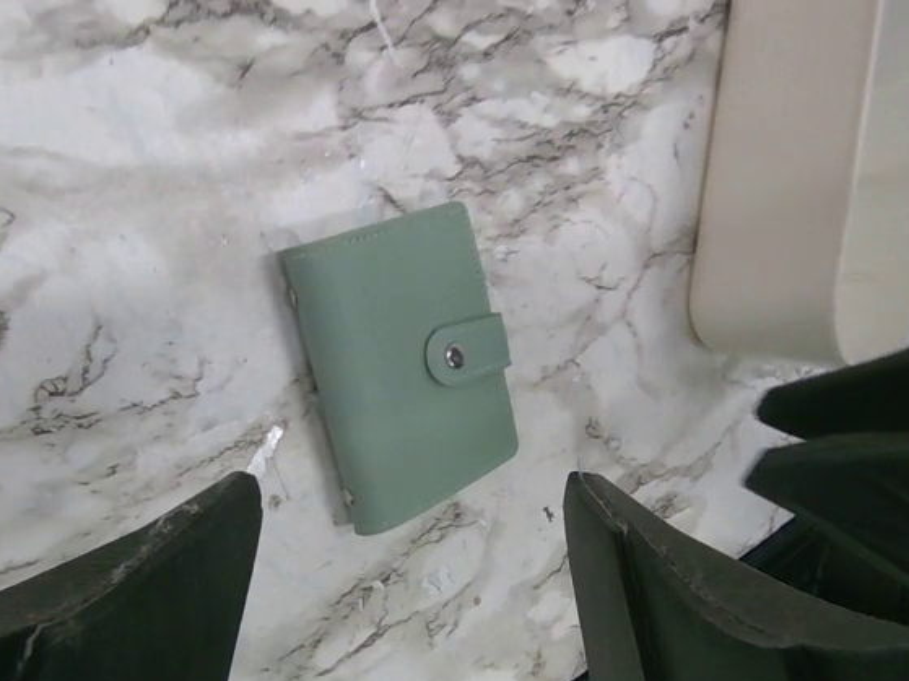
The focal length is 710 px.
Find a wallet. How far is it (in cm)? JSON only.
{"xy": [400, 329], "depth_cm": 24.6}
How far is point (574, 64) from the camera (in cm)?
30.9
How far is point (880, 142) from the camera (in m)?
0.389
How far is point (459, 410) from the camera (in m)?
0.265
